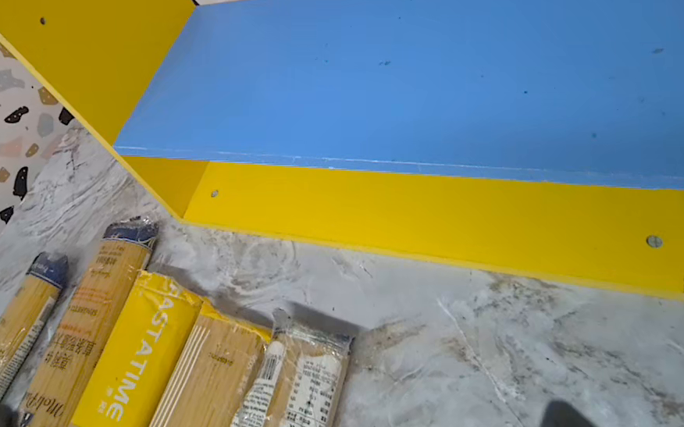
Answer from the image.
Input: Which sits further from the lens, the surface at (x=578, y=3) or the surface at (x=411, y=259)?
Output: surface at (x=411, y=259)
Input: depth from camera for the surface at (x=31, y=23)
Use centimetres. Digits only.
Output: 41.0
Input: Estimate the distance from the camera to the surface at (x=157, y=126). Use centimetres. Digits only.
Output: 49.5
Input: Find the distance between the surface at (x=226, y=11) and the surface at (x=215, y=360). Use centimetres. Digits only.
Output: 34.5
Input: Depth reading at the surface at (x=215, y=347) in centimetres? Digits only.
Output: 49.2
